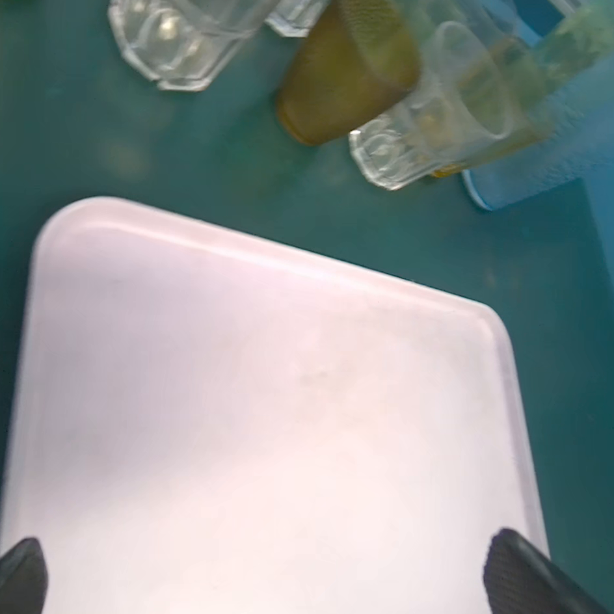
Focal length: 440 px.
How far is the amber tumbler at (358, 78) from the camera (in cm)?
25.5
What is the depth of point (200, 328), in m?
0.229
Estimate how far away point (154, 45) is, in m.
0.238
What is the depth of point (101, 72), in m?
0.236
